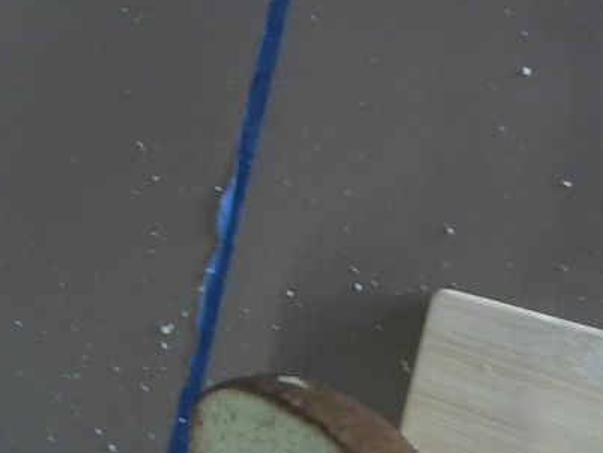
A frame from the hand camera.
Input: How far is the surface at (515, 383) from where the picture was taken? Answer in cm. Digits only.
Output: 21.9
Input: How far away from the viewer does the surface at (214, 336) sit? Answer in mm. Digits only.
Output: 295
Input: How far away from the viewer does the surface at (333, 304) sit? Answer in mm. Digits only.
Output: 270
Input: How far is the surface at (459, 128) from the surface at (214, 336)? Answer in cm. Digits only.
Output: 13.2
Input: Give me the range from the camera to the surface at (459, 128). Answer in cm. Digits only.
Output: 25.5
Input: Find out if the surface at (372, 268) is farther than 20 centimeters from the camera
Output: yes
